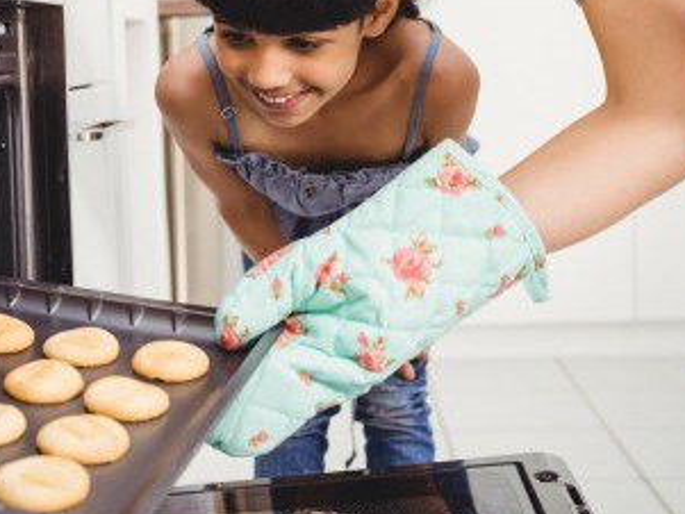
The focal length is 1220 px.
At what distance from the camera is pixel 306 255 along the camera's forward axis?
0.94 m

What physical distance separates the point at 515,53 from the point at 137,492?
240 centimetres

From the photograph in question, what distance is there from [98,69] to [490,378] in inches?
72.3

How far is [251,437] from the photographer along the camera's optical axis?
37.3 inches

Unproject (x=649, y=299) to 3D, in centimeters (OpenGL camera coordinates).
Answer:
(76, -10, -315)

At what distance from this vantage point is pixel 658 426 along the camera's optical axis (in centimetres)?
273

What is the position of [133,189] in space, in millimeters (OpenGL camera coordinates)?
(-350, 112, -2016)

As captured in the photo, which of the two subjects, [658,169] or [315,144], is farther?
[315,144]

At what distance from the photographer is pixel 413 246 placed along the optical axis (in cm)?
94

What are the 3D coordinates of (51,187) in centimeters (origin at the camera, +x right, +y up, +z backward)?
(-27, 6, -112)

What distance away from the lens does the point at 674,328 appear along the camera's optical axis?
3.24 metres

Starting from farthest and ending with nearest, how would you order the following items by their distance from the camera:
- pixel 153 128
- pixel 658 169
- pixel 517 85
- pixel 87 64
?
pixel 517 85 > pixel 153 128 > pixel 87 64 > pixel 658 169

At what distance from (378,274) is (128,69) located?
148 cm

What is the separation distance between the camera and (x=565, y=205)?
0.95m

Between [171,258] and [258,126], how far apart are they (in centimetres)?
133

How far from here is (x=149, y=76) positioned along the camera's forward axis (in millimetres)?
2306

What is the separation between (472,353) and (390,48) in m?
1.83

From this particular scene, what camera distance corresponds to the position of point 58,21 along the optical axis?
1.11 m

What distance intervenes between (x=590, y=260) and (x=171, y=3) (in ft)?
4.19

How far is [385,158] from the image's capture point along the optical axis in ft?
5.11

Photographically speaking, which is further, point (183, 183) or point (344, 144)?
point (183, 183)

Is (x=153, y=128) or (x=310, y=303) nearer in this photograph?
(x=310, y=303)

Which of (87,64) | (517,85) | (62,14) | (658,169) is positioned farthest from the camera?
(517,85)
